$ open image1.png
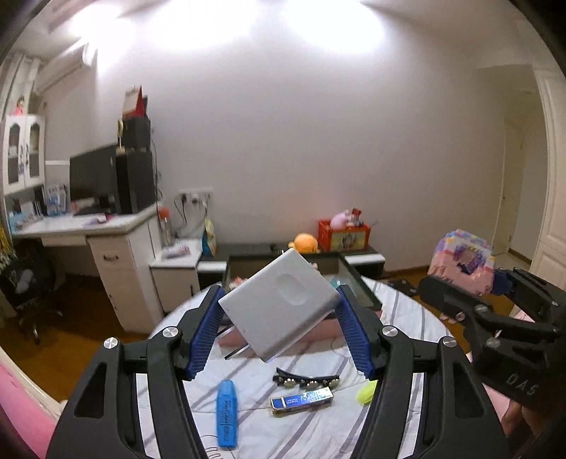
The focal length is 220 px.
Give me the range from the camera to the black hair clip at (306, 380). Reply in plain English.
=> The depth is 24.3cm.
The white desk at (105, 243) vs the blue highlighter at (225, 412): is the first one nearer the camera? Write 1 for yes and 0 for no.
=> 0
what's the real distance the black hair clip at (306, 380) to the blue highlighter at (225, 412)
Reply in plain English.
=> approx 11.6cm
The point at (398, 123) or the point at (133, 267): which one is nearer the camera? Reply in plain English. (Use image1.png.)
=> The point at (133, 267) is the nearer one.
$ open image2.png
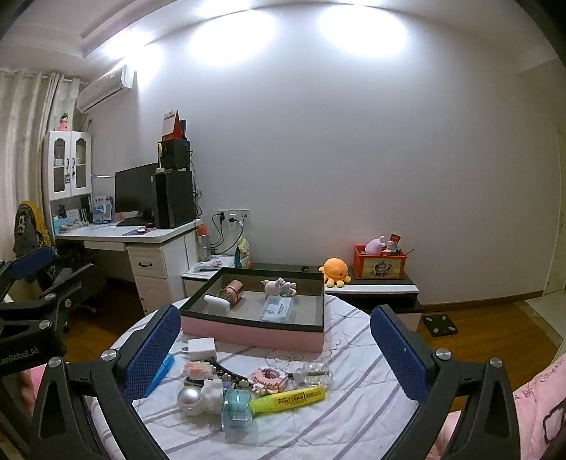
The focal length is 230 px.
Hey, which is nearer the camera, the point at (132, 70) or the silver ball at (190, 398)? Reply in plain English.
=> It looks like the silver ball at (190, 398) is nearer.
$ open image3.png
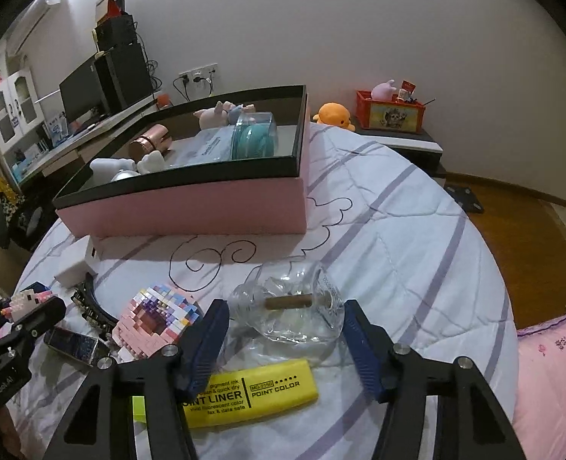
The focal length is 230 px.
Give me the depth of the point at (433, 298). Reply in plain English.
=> I'd estimate 11.1cm.
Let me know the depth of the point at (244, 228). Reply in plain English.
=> 16.5cm, roughly.
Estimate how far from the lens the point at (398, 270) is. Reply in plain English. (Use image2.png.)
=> Depth: 129.1cm.
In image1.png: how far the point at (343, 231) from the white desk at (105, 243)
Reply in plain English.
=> It's about 139.5cm.
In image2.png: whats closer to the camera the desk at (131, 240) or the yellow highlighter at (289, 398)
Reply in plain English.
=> The yellow highlighter, I think.
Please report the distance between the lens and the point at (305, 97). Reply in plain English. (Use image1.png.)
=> It's about 125.5cm away.
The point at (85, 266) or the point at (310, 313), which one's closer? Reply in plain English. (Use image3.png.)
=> Should be the point at (310, 313).
